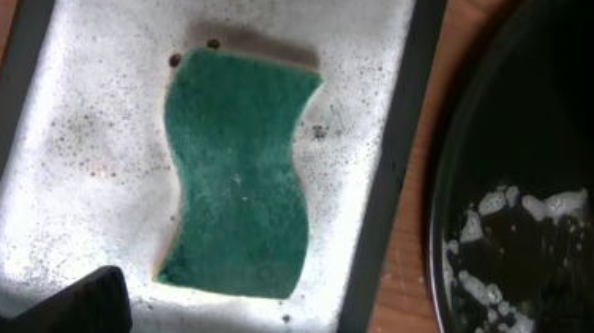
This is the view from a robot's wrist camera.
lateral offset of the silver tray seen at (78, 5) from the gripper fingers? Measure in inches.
Just about 4.7 inches to the left.
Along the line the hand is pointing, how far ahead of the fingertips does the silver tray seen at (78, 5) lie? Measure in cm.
Something like 16.9 centimetres.
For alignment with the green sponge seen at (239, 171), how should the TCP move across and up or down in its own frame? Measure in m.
Move 0.045 metres to the left and 0.059 metres down.
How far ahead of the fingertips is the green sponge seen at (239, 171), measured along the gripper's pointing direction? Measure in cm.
Something like 13.8 centimetres.
